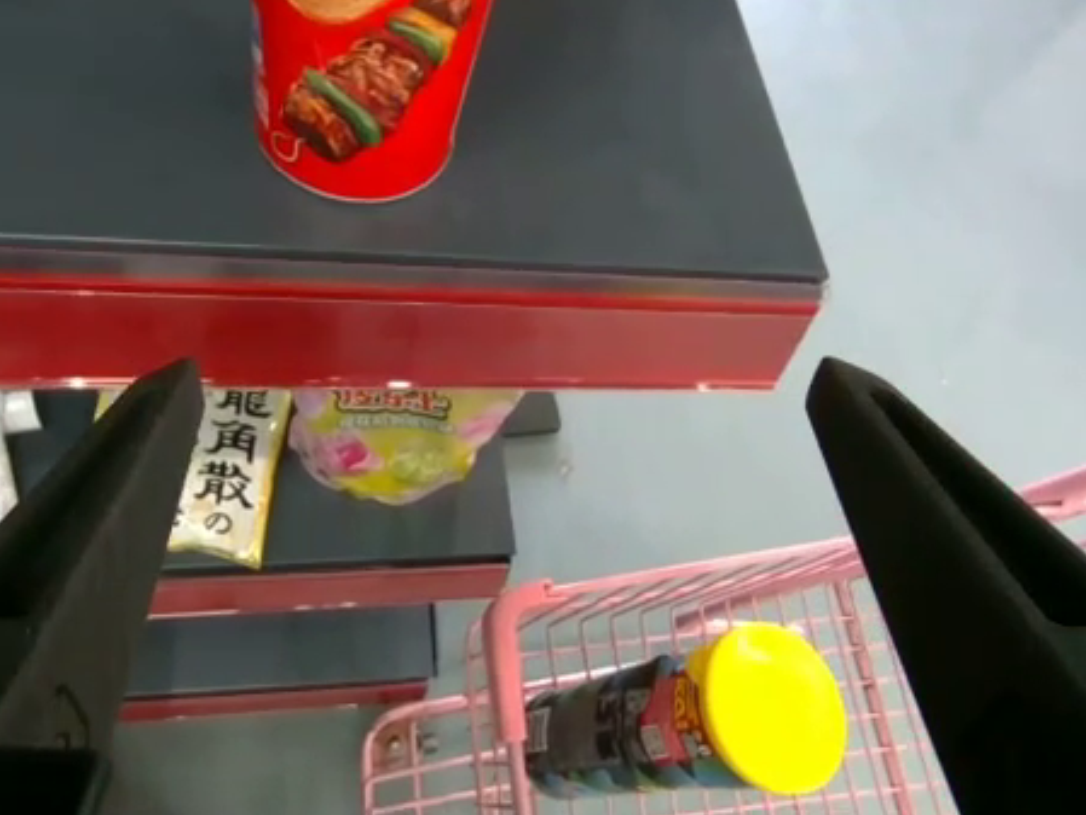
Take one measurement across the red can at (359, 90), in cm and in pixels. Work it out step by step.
Physical size ≈ 5.9 cm
Edge pixels: (255, 90), (465, 90)
Apparent size = 465 - 255 = 210 px
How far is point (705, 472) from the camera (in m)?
1.312
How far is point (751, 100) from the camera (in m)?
0.307
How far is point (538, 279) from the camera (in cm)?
25.0
